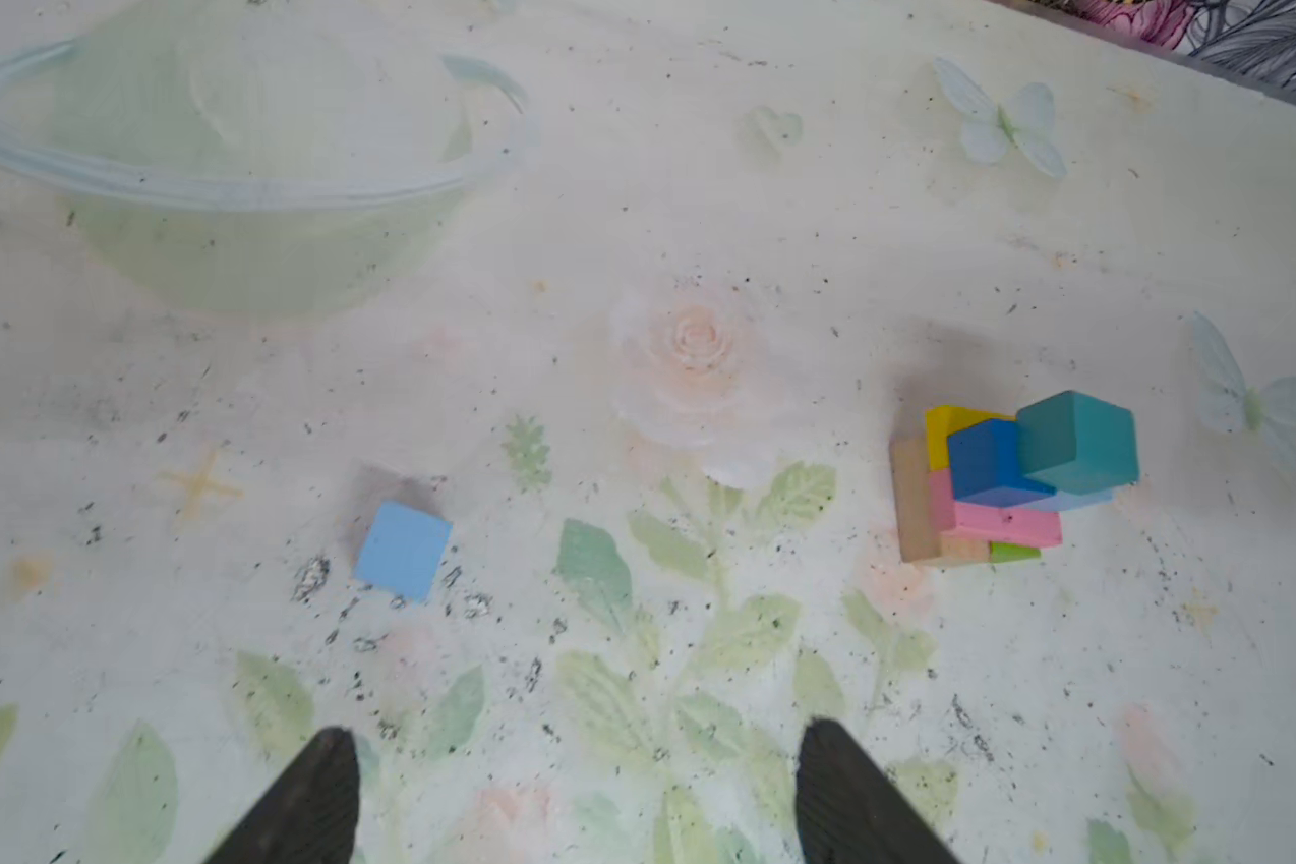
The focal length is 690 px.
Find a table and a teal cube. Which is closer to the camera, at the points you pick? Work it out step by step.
Table: at (742, 233), depth ≈ 40.2 cm
Teal cube: at (1077, 437), depth ≈ 27.8 cm
Comparison: 27.8 < 40.2
Answer: teal cube
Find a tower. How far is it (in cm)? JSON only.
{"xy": [1006, 477], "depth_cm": 30.1}
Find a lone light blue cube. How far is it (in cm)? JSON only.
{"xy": [406, 549], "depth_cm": 27.2}
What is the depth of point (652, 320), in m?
0.368
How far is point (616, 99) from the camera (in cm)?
41.2
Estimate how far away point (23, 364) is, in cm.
28.7
